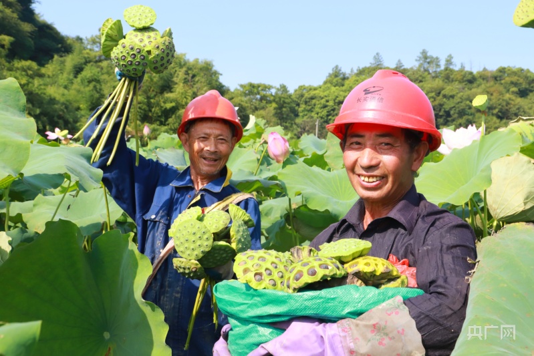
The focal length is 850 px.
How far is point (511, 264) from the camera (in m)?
1.53
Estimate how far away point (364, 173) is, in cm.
191.5
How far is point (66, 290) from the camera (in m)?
1.87
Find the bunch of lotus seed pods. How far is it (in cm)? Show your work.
Location: (317, 268)
Opposite edges: (234, 268), (405, 276)
Size in pixels = sqrt((405 - 234)^2 + (276 - 268)^2) = 171 px
Physical size: about 32.2 cm
Distance from the camera = focal length * physical size / size in pixels = 850 * 32.2 / 171 = 160.1 cm
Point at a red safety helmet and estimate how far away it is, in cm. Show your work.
Location: (387, 107)
Opposite edges: (343, 101), (433, 112)
Size in pixels = sqrt((433 - 343)^2 + (112 - 101)^2) = 91 px
Physical size: about 20.3 cm
Distance from the camera = focal length * physical size / size in pixels = 850 * 20.3 / 91 = 189.6 cm
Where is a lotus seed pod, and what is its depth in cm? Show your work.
Location: (312, 272)
Opposite edges: (285, 280), (339, 264)
Size in pixels = sqrt((339 - 285)^2 + (280 - 264)^2) = 56 px
Physical size: about 10.3 cm
Distance from the camera = focal length * physical size / size in pixels = 850 * 10.3 / 56 = 156.3 cm
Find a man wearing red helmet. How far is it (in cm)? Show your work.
Location: (396, 202)
Opposite edges: (366, 80), (448, 352)
Size in pixels = sqrt((448 - 366)^2 + (352 - 80)^2) = 284 px
Physical size: about 63.4 cm
Distance from the camera = focal length * physical size / size in pixels = 850 * 63.4 / 284 = 189.8 cm
